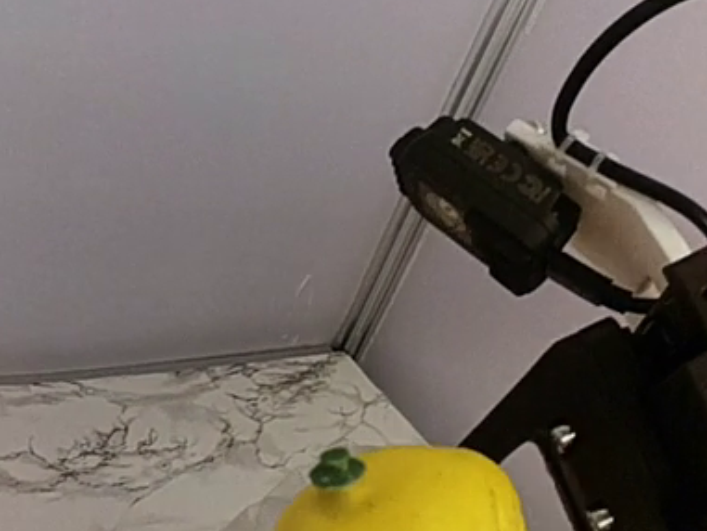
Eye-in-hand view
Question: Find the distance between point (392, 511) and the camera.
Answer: Estimated at 7.6 centimetres.

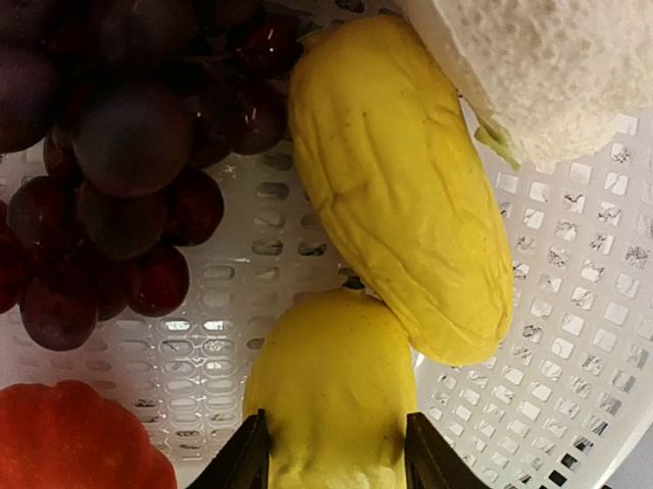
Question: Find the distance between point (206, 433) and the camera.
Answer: Estimated at 13.2 centimetres.

